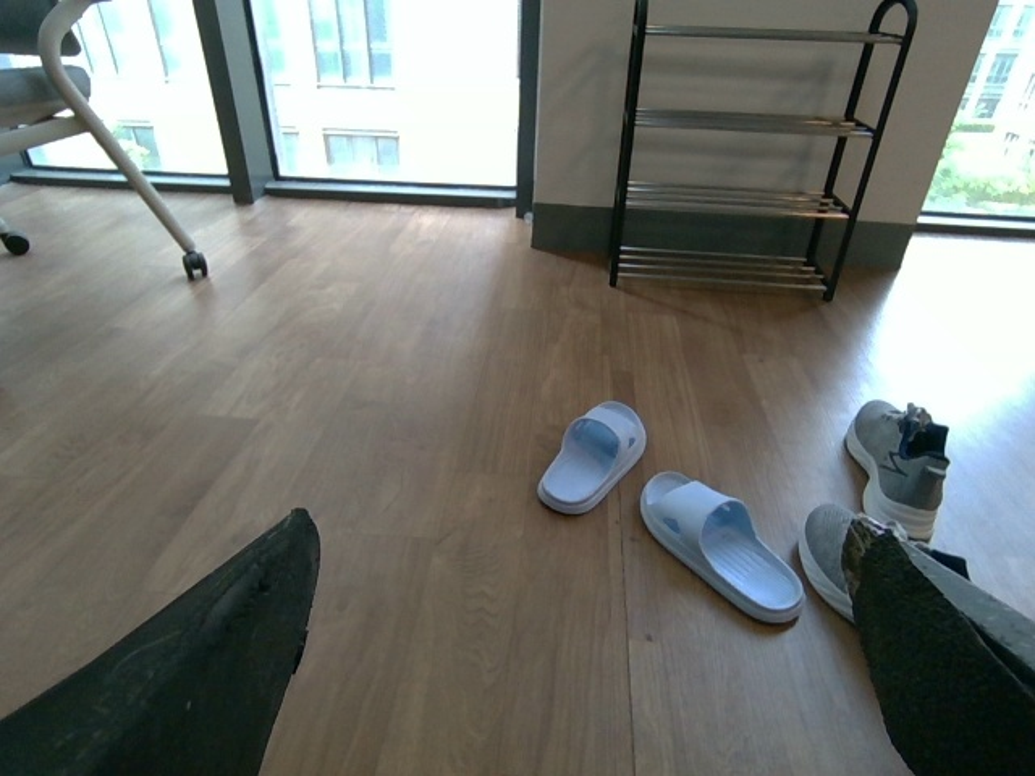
> What's the depth to the castor located at column 193, row 262? No need to be exact.
about 149 cm
> how long is the thing, the sandals located at column 722, row 544
No need to be exact.
about 22 cm
> What depth does the camera see the sandals located at column 722, row 544 at? No need to be exact.
about 72 cm
